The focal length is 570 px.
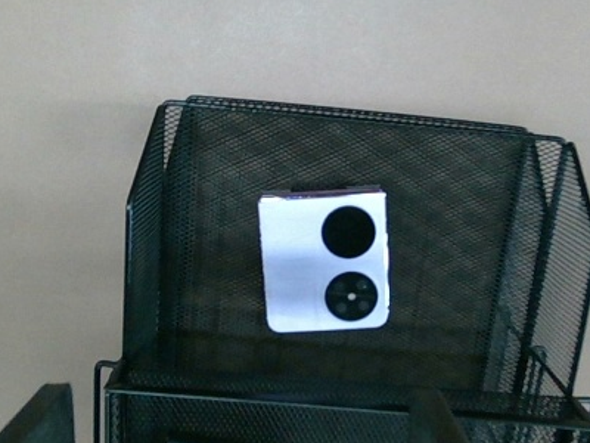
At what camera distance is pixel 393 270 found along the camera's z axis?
0.428 meters

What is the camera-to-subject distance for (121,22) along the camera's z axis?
0.382m

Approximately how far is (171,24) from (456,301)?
0.288 m

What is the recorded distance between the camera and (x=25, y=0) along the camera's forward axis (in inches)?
14.85

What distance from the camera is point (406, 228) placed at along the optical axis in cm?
41.9

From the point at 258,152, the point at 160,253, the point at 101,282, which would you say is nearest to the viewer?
the point at 160,253

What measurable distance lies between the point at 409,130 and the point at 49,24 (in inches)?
10.24

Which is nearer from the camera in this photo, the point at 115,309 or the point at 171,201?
the point at 171,201

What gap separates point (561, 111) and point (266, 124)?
0.208m

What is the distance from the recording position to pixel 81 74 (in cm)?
39.0

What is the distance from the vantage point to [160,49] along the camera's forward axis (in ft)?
1.269

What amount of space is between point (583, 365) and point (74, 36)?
1.481ft

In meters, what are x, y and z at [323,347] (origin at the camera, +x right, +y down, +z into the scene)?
(0.022, 0.096, 0.443)

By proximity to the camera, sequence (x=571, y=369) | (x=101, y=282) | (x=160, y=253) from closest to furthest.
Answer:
(x=571, y=369) < (x=160, y=253) < (x=101, y=282)

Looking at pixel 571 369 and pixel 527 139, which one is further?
pixel 527 139

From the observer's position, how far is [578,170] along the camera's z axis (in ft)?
1.053

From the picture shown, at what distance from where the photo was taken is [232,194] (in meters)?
0.411

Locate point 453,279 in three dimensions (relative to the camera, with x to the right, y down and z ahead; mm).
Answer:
(118, 43, 430)

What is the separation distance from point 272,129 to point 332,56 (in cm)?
6.5

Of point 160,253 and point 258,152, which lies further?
point 258,152

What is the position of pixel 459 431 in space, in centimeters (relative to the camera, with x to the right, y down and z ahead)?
(3.6, 4.6, 12.9)

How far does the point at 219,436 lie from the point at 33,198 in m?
0.222

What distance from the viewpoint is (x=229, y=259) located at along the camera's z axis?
0.424 metres
